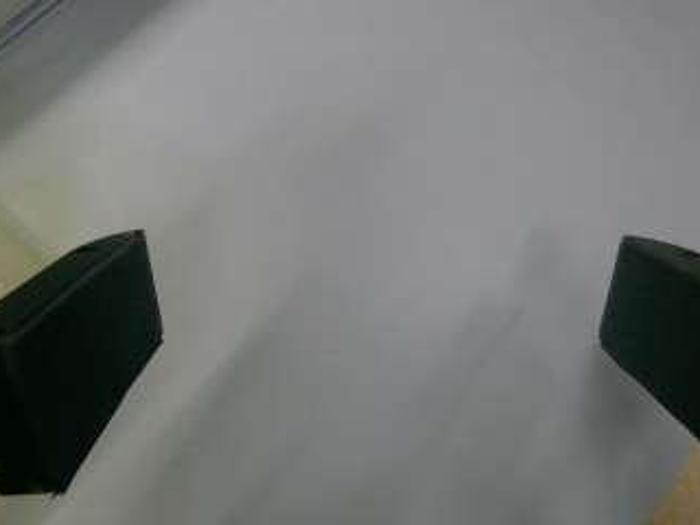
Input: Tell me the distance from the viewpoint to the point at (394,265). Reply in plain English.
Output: The point at (394,265) appears at a camera distance of 0.126 metres.
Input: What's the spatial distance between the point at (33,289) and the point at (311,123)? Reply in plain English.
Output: A straight line from the point at (33,289) to the point at (311,123) would be 0.097 metres long.
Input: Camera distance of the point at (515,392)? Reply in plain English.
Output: The camera sees the point at (515,392) at a depth of 0.110 metres.
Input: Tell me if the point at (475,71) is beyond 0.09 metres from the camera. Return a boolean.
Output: true
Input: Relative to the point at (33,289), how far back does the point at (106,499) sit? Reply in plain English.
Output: The point at (106,499) is farther from the camera than the point at (33,289) by 0.041 metres.
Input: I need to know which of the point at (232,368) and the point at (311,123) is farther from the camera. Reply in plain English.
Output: In terms of distance to the camera, between the point at (232,368) and the point at (311,123) the larger belongs to the point at (311,123).
